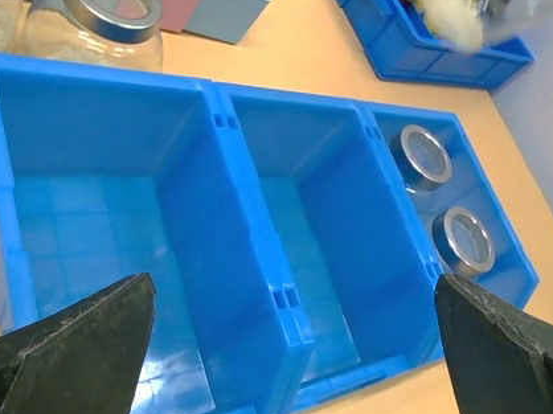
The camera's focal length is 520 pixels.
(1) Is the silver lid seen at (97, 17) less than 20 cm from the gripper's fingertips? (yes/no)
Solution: No.
